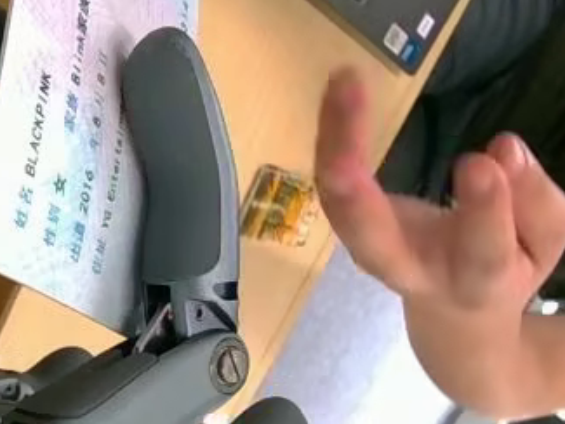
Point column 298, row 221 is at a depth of 22.4 inches.
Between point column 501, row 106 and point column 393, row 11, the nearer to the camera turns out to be point column 393, row 11.
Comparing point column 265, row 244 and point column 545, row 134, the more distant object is point column 545, row 134.
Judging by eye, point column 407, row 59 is 22.1 inches from the camera.
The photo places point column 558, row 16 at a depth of 31.3 inches.
